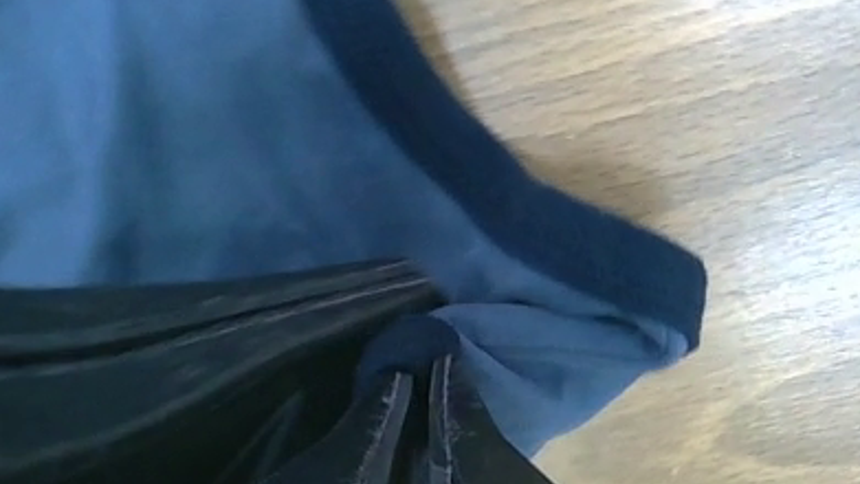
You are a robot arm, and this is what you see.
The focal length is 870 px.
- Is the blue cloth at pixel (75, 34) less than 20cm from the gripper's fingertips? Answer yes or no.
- yes
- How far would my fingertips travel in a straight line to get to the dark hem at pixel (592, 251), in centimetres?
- approx. 5.2cm
